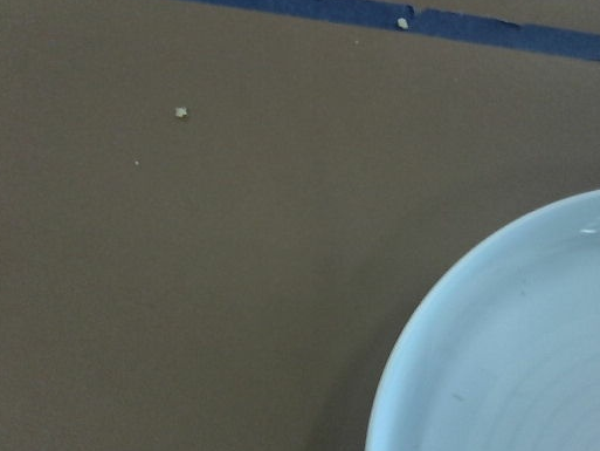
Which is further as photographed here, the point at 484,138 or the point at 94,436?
the point at 484,138

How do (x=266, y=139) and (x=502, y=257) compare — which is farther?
(x=266, y=139)

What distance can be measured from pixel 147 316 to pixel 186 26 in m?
0.107

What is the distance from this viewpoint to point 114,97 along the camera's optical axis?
20.2cm

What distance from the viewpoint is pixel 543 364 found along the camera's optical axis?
176 mm

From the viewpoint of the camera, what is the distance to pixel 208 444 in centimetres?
18.8

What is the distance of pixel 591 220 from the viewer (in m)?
0.176

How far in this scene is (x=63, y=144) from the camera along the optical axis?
0.653 feet

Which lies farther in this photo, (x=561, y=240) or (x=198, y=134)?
(x=198, y=134)

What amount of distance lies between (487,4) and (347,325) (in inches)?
5.43

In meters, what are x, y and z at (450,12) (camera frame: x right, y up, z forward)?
(0.059, 0.084, 0.214)

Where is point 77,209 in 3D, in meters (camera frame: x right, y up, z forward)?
(-0.078, 0.006, 0.197)

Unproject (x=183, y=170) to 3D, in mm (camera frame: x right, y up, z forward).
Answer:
(-42, 20, 201)

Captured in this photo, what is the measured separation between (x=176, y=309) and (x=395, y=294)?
0.079 meters

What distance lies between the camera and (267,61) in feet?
0.679

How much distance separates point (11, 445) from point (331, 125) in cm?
15.8

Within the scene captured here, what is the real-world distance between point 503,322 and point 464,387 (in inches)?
0.98

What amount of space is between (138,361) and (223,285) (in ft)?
0.127

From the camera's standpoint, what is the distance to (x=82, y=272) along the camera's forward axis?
0.193 m

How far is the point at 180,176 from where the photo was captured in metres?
0.200

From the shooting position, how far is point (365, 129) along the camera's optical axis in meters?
0.206
